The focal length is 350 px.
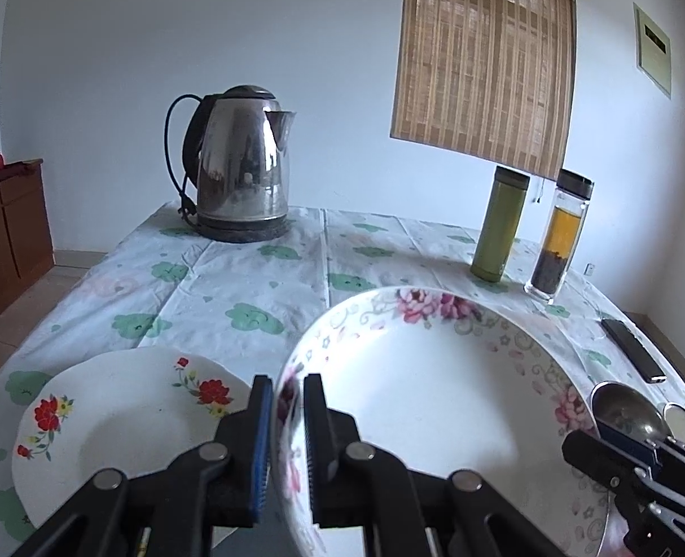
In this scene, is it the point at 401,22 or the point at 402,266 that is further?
the point at 401,22

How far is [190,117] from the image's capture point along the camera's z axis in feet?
5.12

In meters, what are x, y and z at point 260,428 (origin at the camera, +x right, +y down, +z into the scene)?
(-0.022, 0.041, 0.087)

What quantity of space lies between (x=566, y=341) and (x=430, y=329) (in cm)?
35.4

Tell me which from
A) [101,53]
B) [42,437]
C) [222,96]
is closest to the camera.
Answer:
[42,437]

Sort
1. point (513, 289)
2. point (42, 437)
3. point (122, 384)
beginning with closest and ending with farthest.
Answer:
point (42, 437) → point (122, 384) → point (513, 289)

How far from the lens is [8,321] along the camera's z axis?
3.981 ft

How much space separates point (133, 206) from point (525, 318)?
80.17 inches

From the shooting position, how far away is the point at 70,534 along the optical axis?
0.04m

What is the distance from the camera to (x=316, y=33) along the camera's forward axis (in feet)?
4.67

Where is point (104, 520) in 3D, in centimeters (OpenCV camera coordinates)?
(-4.4, 4.7, 4.3)

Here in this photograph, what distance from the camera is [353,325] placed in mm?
166

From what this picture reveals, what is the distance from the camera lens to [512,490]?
13.4 centimetres

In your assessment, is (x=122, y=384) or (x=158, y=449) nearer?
(x=158, y=449)

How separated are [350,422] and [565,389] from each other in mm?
146

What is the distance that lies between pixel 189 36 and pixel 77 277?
1.62 metres

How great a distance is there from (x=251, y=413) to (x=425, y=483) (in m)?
0.05

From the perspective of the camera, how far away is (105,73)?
1347 mm

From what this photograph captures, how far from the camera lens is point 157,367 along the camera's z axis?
0.23 m

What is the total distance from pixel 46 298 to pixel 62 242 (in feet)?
1.71

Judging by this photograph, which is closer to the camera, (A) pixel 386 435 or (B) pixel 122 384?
(A) pixel 386 435

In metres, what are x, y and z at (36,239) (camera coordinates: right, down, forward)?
(-1.953, -0.293, 1.572)

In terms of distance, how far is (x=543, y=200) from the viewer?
75.21 inches
